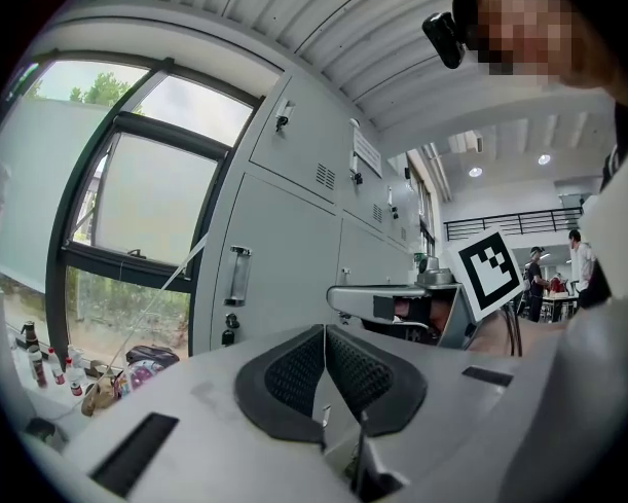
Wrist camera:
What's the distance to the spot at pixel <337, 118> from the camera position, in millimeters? 472
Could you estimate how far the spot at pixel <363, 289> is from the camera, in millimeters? 148
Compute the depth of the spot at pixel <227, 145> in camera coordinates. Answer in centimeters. 85.0
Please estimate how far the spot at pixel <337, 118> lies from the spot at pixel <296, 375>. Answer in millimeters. 700
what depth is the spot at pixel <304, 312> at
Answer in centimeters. 34.9
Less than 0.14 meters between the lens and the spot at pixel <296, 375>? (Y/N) Y.
